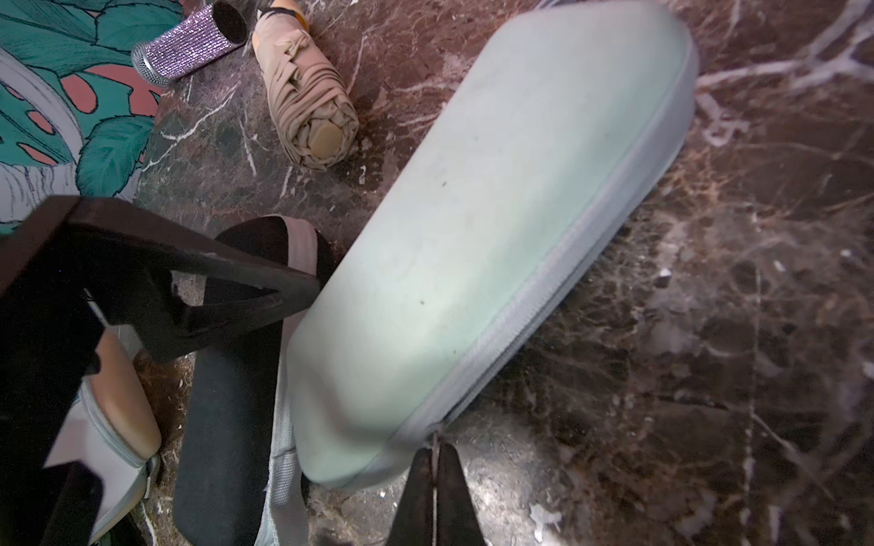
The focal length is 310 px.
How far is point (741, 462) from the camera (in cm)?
9.2
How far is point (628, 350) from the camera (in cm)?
11.1
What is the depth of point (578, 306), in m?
0.122
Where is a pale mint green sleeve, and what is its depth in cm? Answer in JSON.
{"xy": [472, 227], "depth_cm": 9.1}
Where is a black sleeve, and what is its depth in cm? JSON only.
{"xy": [231, 424], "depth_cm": 16.0}
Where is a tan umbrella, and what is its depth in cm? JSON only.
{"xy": [302, 95], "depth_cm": 18.5}
